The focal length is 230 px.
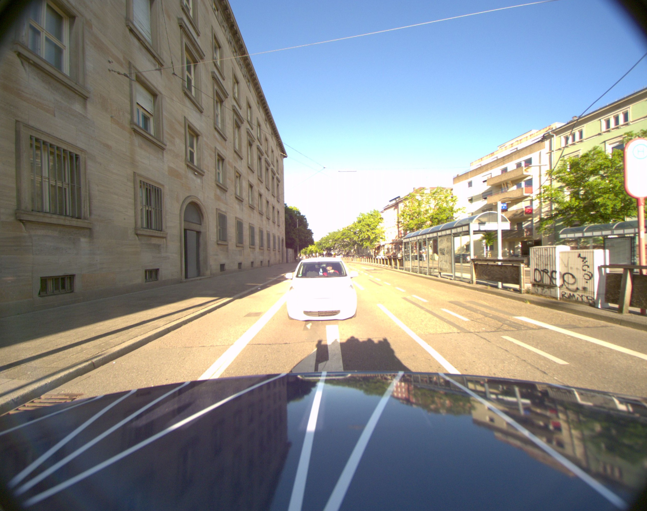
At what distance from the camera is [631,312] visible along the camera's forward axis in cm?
459

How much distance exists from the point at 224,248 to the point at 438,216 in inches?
1529

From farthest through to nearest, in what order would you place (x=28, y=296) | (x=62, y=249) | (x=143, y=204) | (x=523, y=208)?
(x=523, y=208), (x=143, y=204), (x=62, y=249), (x=28, y=296)

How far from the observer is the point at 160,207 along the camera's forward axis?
10.2m

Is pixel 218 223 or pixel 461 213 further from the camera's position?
pixel 461 213

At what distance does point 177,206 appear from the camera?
11463 millimetres

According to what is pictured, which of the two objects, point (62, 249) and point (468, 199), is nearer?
point (62, 249)

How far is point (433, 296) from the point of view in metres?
8.44

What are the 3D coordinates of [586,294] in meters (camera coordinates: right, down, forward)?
(6.18, 0.86, 5.37)

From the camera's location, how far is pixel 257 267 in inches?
957

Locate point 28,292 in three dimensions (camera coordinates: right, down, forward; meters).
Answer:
(-7.42, 0.85, 5.69)

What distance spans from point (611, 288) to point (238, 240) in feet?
64.7

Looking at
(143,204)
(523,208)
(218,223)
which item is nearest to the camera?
(143,204)

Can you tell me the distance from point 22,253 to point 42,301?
4.41ft

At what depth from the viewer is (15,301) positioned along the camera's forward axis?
17.9ft

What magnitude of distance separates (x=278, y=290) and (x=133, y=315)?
19.3 ft

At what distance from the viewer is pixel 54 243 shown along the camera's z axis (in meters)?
6.24

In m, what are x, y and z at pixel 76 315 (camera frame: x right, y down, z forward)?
(-6.68, 1.53, 6.12)

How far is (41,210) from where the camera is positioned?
606 centimetres

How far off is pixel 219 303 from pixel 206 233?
7900 millimetres

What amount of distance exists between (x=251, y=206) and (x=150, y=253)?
45.0 feet

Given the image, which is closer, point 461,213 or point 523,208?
point 523,208

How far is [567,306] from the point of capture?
580 cm
